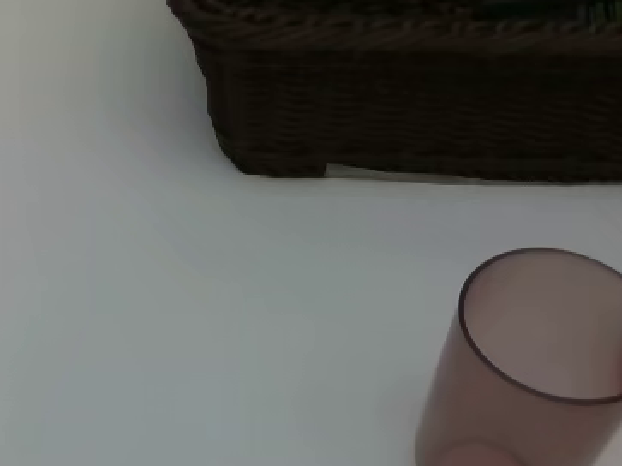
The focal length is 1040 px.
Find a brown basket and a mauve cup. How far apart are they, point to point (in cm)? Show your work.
Brown basket: pixel (379, 77), depth: about 48.8 cm
Mauve cup: pixel (554, 343), depth: about 41.2 cm
Difference in the image plane: about 13.9 cm
Depth difference = 48.8 - 41.2 = 7.6 cm
Distance = sqrt(difference in the image plane^2 + depth difference^2) = sqrt(13.9^2 + 7.6^2) = 15.8 cm
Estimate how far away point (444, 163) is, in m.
0.544
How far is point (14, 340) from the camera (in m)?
0.488
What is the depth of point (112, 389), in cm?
47.3
